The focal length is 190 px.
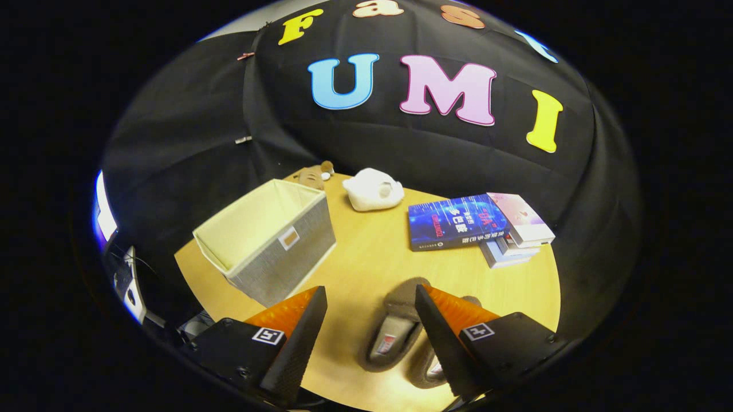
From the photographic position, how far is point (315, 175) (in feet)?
2.328

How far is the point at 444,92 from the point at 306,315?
0.754 metres

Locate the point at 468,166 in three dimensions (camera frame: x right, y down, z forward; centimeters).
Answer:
(38.3, -21.0, 64.5)

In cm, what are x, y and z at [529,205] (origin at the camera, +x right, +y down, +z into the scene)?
(71.8, -4.3, 62.1)

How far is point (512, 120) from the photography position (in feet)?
1.500

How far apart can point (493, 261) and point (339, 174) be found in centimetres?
73.7

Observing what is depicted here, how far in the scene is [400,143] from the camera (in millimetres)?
690

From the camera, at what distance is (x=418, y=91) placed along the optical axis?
52.5cm

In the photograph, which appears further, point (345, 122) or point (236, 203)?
point (345, 122)

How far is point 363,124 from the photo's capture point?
0.687m

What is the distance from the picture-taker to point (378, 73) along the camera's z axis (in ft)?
1.689

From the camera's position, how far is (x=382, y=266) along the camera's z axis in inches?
16.63

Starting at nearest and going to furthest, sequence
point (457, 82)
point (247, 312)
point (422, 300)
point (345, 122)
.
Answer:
point (422, 300), point (247, 312), point (457, 82), point (345, 122)

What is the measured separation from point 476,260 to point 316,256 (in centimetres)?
40.2

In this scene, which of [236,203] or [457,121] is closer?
[236,203]

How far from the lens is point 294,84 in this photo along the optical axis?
0.632 metres

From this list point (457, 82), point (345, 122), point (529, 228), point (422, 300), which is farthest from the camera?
point (345, 122)

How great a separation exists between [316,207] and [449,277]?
0.343m

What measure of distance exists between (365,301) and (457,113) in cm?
72.2

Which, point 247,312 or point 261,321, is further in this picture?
point 247,312

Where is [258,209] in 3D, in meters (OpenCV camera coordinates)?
(-0.284, -0.012, 0.416)

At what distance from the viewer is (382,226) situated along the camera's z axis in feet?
1.775

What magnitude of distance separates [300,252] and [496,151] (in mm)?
748
